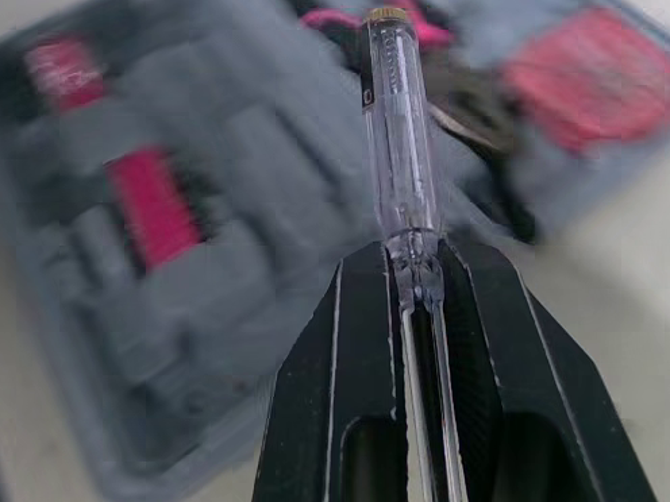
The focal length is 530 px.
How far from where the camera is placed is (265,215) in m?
0.184

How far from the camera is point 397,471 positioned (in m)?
0.061

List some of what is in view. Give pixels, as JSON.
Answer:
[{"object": "clear-handled screwdriver", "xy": [393, 131]}]

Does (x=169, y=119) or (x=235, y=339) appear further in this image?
(x=169, y=119)

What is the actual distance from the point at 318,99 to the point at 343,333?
0.493 ft

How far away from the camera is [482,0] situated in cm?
22.0

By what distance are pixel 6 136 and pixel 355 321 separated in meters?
0.199

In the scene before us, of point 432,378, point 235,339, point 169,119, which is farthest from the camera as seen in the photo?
point 169,119

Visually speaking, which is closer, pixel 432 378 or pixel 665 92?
pixel 432 378

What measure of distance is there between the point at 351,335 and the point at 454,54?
0.544 feet

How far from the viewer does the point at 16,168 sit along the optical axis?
0.658 ft

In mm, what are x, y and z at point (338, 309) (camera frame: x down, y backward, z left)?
(8, -72, 0)

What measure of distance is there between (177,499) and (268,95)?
14.5cm

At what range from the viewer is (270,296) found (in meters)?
0.172

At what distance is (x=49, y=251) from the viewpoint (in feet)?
0.594

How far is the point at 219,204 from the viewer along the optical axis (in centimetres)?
18.8

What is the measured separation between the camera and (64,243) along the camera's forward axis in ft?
0.602

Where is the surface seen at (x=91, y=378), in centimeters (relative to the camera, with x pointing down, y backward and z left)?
(3.7, -15.9, 7.1)
